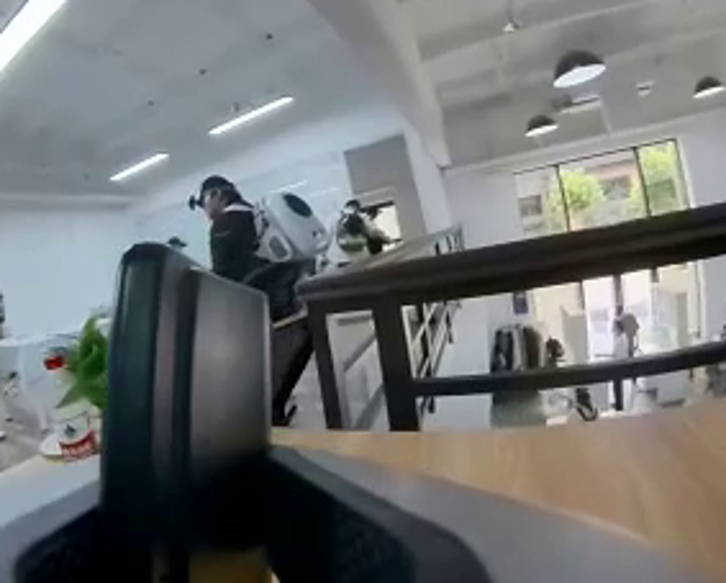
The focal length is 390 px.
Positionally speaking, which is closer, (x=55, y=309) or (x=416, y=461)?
(x=416, y=461)

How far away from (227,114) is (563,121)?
584.3cm

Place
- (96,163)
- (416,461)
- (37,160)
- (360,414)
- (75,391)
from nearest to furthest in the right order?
(75,391)
(416,461)
(360,414)
(37,160)
(96,163)

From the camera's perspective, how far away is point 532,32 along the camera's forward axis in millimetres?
5138

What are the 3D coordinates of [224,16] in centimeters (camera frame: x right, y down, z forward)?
(-132.2, -305.7, 350.3)

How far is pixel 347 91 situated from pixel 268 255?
440.9 centimetres

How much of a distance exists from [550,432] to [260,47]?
17.179ft

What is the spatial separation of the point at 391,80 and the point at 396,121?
110.09 inches

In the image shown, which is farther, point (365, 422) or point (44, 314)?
point (44, 314)

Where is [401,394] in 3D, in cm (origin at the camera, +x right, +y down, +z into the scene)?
(7.9, 19.9, 78.5)

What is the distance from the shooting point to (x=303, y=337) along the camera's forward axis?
1190 mm

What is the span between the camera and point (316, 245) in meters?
1.948

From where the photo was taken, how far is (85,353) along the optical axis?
51.3 centimetres

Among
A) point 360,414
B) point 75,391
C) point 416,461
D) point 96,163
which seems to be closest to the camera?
point 75,391

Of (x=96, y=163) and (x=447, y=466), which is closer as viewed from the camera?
(x=447, y=466)

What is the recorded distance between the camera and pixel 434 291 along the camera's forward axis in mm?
750

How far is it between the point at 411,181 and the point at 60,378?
18.136ft

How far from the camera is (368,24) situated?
1.842 m

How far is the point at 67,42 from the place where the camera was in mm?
2742

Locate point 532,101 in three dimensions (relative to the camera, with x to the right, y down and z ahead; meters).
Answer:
(3.144, -3.196, 6.640)

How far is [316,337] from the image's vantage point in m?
0.805

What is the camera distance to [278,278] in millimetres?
1036

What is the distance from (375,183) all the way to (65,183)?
16.856 ft
